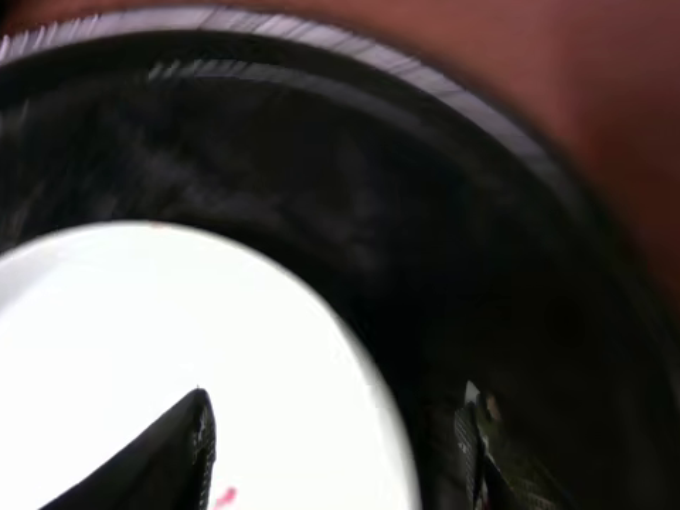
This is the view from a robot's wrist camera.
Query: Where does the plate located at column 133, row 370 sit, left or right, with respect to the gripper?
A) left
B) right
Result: A) left
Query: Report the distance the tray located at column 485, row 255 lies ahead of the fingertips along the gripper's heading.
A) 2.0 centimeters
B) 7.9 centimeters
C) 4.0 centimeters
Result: B) 7.9 centimeters
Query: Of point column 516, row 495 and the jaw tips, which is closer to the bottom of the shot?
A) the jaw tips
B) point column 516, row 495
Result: B) point column 516, row 495
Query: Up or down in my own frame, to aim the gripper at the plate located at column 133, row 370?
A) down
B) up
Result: A) down
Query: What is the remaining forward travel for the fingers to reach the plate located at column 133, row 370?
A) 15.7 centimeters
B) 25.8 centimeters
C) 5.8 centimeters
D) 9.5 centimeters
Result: C) 5.8 centimeters
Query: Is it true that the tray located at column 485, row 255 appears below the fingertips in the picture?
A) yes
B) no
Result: B) no
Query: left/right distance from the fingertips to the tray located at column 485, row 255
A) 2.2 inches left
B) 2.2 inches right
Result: B) 2.2 inches right
